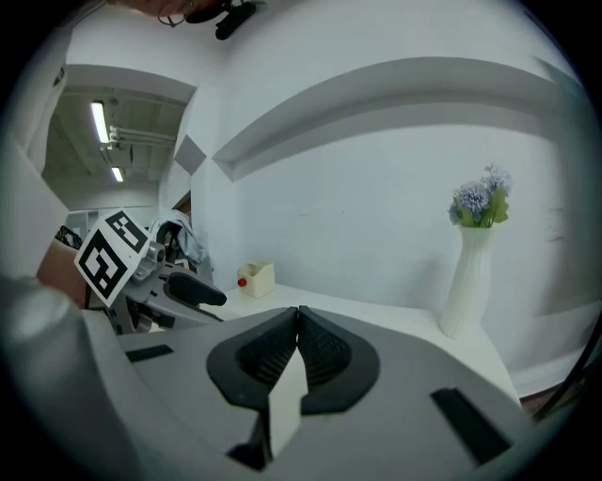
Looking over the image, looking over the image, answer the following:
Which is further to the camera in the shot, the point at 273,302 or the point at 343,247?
the point at 343,247

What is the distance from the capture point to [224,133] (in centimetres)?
65.2

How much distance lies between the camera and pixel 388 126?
0.370m

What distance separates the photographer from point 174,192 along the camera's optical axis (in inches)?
67.50

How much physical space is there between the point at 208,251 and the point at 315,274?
2.256 feet

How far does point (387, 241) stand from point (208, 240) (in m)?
0.942

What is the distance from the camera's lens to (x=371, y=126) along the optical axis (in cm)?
40.3

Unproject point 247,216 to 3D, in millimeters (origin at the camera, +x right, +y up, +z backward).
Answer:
(-333, 136, -839)

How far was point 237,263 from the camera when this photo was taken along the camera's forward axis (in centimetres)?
96.4

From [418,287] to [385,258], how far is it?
0.154 m

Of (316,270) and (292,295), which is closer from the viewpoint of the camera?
(292,295)

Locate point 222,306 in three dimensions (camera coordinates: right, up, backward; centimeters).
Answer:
(-26.7, -23.0, -41.5)

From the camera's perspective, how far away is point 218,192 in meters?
0.832

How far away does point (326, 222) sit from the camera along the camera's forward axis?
1.817 ft

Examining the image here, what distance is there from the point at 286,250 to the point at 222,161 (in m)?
0.765

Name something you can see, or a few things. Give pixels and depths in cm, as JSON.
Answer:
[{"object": "red button", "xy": [242, 282], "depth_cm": 47.3}]

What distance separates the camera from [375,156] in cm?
41.8

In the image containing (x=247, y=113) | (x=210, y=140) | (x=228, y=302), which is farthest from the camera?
(x=210, y=140)
